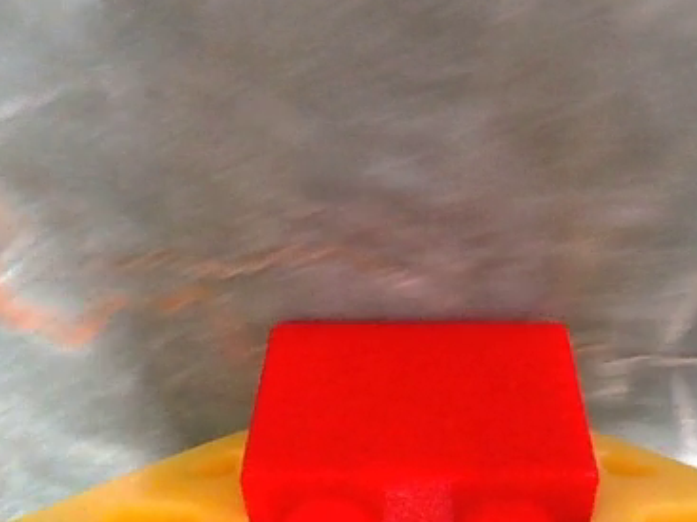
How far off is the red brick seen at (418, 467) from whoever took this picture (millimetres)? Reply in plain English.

The estimated depth of the red brick seen at (418, 467) from the camera is 71 mm.

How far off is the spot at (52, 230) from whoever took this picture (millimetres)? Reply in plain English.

The estimated depth of the spot at (52, 230) from the camera is 78 mm.

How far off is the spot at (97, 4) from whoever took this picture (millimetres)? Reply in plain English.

The estimated depth of the spot at (97, 4) from the camera is 63 mm.

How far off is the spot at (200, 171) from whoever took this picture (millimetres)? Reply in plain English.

The estimated depth of the spot at (200, 171) from the camera is 73 mm.

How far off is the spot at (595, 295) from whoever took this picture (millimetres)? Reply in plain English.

The estimated depth of the spot at (595, 295) from the camera is 82 mm.

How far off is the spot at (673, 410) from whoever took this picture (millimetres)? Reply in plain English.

The estimated depth of the spot at (673, 410) from the camera is 94 mm.

